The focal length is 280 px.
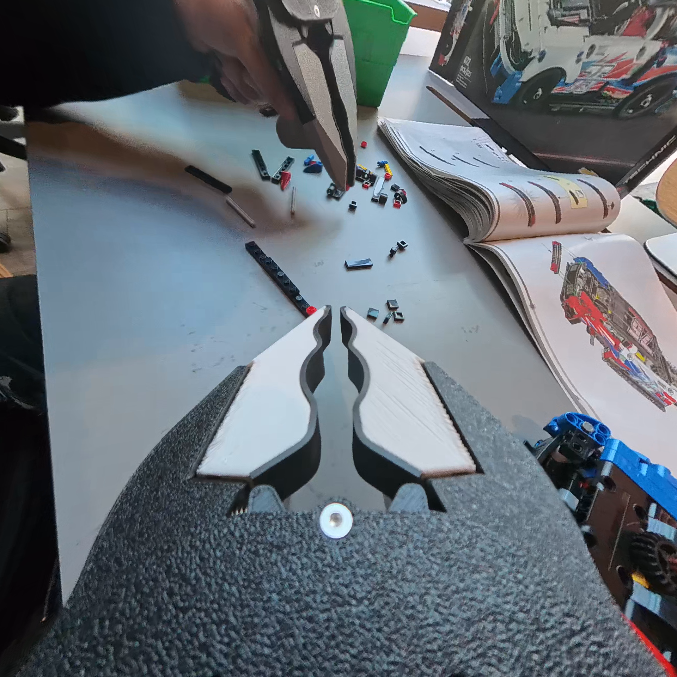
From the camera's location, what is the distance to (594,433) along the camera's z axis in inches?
6.34

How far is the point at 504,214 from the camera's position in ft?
0.861

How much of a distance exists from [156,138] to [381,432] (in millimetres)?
363

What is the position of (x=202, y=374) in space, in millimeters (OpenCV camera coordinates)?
(-83, 22, 173)

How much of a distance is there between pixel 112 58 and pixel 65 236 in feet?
0.510

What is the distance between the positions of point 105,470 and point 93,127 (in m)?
0.321

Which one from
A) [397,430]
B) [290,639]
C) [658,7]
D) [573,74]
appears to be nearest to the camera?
[290,639]

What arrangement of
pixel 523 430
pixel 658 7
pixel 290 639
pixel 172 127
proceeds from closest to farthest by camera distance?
1. pixel 290 639
2. pixel 523 430
3. pixel 172 127
4. pixel 658 7

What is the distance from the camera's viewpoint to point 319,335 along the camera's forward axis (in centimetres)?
11.6

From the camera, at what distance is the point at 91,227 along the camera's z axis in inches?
8.35

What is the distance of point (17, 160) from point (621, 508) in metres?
1.884

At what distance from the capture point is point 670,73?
1.065ft

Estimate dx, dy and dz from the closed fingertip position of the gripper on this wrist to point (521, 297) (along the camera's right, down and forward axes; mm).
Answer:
(161, -22, 96)

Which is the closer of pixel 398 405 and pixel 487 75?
pixel 398 405

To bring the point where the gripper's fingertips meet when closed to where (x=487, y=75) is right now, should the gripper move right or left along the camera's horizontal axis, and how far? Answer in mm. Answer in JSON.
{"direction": "right", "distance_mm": 264}

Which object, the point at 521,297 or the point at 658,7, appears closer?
the point at 521,297

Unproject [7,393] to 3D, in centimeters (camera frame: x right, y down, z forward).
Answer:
(-24.4, 4.0, 20.9)

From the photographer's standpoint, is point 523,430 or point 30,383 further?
point 30,383

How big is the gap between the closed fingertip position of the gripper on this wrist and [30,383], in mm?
267

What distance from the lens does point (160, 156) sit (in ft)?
0.887

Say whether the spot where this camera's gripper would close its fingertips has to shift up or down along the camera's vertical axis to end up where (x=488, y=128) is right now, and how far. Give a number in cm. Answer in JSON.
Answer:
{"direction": "up", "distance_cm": 34.7}

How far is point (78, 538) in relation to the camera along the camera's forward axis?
0.124 metres

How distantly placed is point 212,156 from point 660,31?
0.524 meters

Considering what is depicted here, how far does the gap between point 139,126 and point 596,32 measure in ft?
1.888

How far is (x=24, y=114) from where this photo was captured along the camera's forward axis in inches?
10.31

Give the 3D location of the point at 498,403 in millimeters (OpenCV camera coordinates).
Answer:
(117, 47, 207)

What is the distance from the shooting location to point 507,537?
0.053 metres
